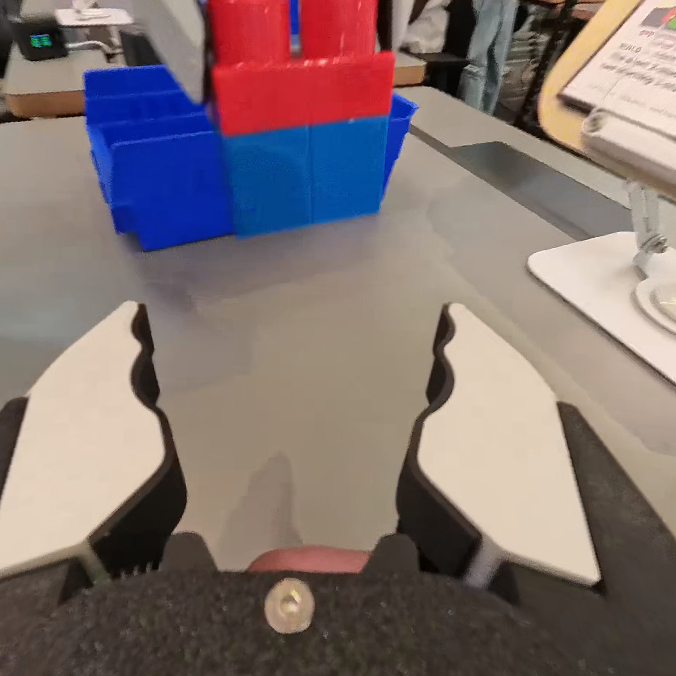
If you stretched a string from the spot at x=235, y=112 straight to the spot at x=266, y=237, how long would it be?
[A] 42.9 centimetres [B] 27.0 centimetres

B

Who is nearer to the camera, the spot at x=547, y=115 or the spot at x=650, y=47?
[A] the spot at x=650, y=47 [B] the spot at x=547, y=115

A

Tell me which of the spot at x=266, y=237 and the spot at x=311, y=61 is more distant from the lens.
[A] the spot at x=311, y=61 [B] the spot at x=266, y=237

B

